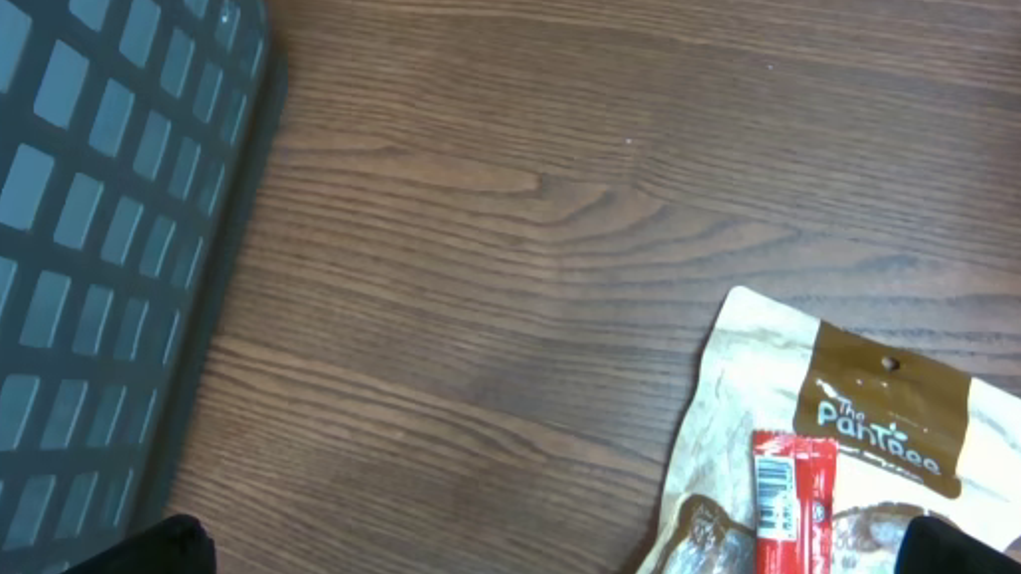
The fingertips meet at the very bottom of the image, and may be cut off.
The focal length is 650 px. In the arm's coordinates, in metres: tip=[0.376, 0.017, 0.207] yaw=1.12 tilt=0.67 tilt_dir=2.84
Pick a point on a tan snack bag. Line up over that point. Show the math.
Tan snack bag: at (950, 445)
Going straight down, the gripper lands at: (597, 491)
Gap right in the image ≈ 0.150 m
Gap up in the image ≈ 0.021 m
Image right, in the arm's axes = (cos(yaw), sin(yaw)) = (cos(1.12), sin(1.12)) = (0.436, 0.900)
Image up, in the arm's axes = (-sin(yaw), cos(yaw)) = (-0.900, 0.436)
Move = gap right × image right + gap up × image up = 0.150 × (0.436, 0.900) + 0.021 × (-0.900, 0.436) = (0.046, 0.144) m
Goal = tip + move = (0.376, 0.017) + (0.046, 0.144) = (0.422, 0.161) m
Length of the move = √(0.046² + 0.144²) = 0.151 m
Lined up before the move (within 0.02 m)? 0.151 ≥ 0.02, so no
